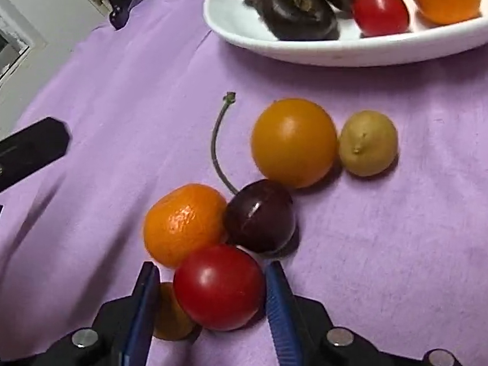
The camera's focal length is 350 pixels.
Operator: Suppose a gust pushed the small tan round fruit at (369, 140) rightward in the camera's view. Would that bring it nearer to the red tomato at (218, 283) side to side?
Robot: No.
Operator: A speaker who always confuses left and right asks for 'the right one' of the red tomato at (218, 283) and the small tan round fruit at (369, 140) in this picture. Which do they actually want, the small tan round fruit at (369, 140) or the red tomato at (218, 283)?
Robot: The red tomato.
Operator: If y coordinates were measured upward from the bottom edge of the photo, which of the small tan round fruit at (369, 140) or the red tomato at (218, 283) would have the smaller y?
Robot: The red tomato.
